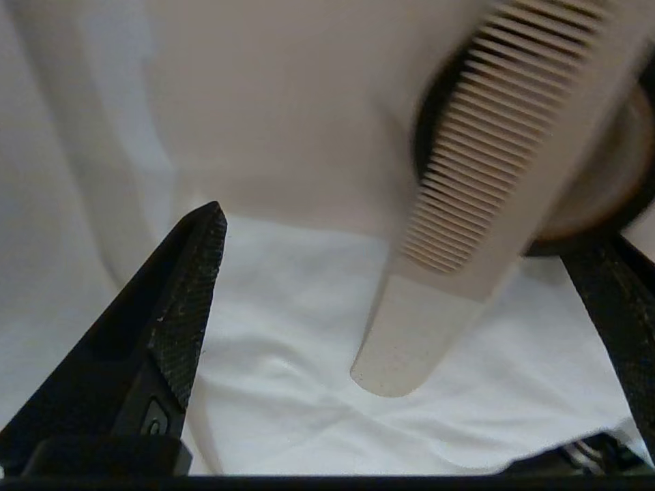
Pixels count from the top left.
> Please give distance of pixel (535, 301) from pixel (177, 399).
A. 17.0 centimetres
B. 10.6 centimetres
B.
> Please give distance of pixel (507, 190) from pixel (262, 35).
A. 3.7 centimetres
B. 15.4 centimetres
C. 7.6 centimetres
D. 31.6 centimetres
C.
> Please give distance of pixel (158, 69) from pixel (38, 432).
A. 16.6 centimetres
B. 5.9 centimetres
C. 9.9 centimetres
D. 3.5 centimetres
C.
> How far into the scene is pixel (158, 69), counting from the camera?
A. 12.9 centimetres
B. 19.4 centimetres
A.
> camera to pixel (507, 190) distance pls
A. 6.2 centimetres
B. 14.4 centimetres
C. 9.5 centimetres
C.
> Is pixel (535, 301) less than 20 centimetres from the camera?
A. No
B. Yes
B.
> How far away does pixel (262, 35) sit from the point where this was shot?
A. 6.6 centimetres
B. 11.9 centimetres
B.
